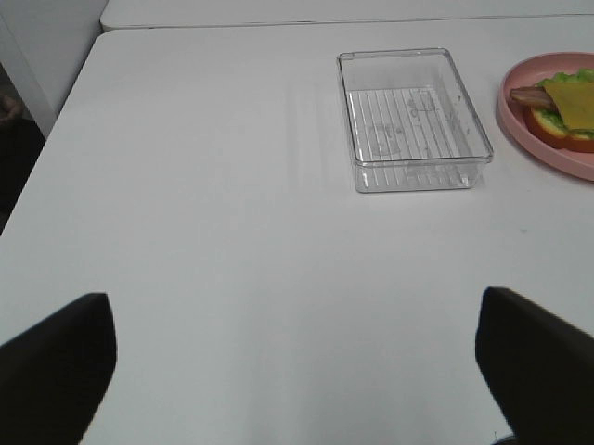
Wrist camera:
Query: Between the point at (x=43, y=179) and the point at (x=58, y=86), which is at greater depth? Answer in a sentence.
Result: The point at (x=58, y=86) is farther.
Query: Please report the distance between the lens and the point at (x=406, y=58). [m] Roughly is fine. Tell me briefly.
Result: Close to 0.56 m.
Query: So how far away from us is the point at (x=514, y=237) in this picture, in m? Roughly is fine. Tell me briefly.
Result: 0.43 m or so.
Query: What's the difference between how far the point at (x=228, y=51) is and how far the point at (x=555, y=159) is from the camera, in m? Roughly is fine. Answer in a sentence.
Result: It's 0.17 m farther away.
